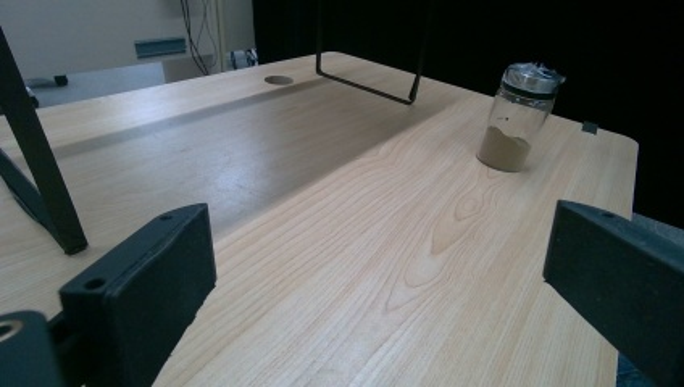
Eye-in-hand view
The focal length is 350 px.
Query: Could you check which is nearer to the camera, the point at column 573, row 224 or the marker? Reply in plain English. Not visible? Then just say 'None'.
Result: None
